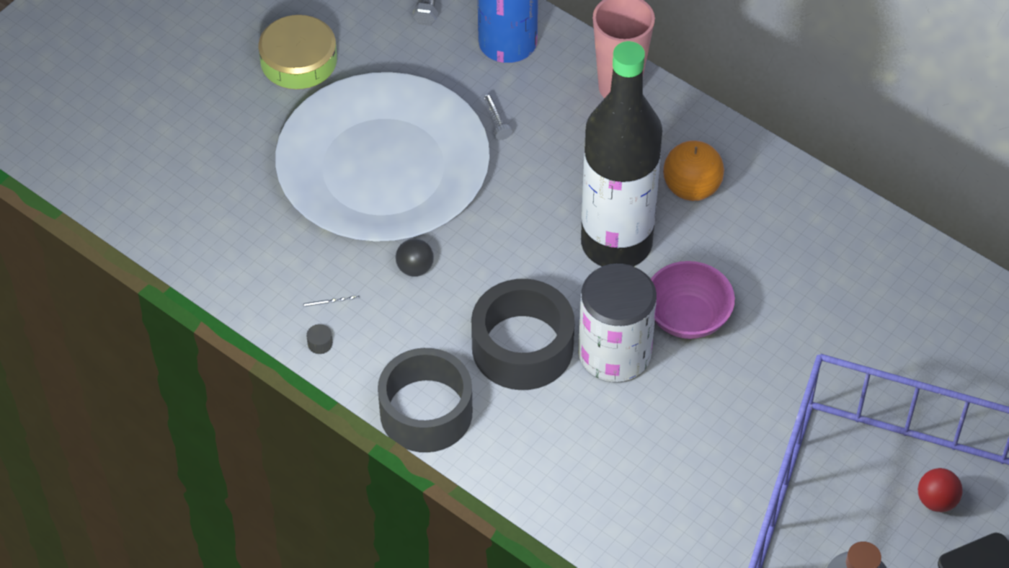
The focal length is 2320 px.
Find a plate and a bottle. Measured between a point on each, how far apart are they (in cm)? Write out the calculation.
Plate: pixel (382, 156), depth ≈ 249.8 cm
Bottle: pixel (621, 167), depth ≈ 227.5 cm
Difference across the image ≈ 24.7 cm
Depth difference = 249.8 - 227.5 = 22.3 cm
Straight-line distance = √(difference across the image² + depth difference²) = √(24.7² + 22.3²) = 33.3 cm
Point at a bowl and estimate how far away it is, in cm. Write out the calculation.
Pixel: (692, 299)
Edge pixels: (690, 261), (696, 337)
Span in pixels = √((696 - 690)² + (337 - 261)²) = 76 px
Physical span ≈ 8.0 cm
Depth = focal length × physical span / span in pixels = 2320 × 8.0 / 76 = 244.2 cm
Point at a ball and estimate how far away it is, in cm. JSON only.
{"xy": [414, 257], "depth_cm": 238.2}
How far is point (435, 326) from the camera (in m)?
2.377
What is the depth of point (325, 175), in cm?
248.4
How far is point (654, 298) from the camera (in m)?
2.266
